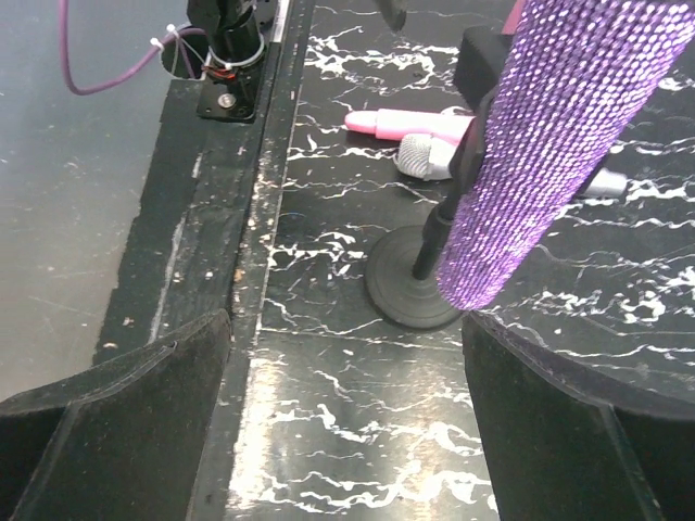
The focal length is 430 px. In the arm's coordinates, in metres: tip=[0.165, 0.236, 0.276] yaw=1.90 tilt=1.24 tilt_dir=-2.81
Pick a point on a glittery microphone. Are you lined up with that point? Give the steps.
Glittery microphone: at (588, 60)
Going straight down, the gripper lands at: (347, 391)
Gap right in the picture: about 0.060 m
Gap up in the picture: about 0.048 m
Picture right, in the arm's axes = (cos(yaw), sin(yaw)) = (cos(1.90), sin(1.90)) = (-0.323, 0.946)
Picture up, in the arm's axes = (-sin(yaw), cos(yaw)) = (-0.946, -0.323)
Move = gap right * picture right + gap up * picture up = 0.060 * (-0.323, 0.946) + 0.048 * (-0.946, -0.323) = (-0.065, 0.041) m
New position = tip + move = (0.165, 0.236) + (-0.065, 0.041) = (0.100, 0.277) m
Length of the move = sqrt((-0.065)^2 + 0.041^2) = 0.077 m
Lined up (within 0.02 m)? 0.077 >= 0.02, so no
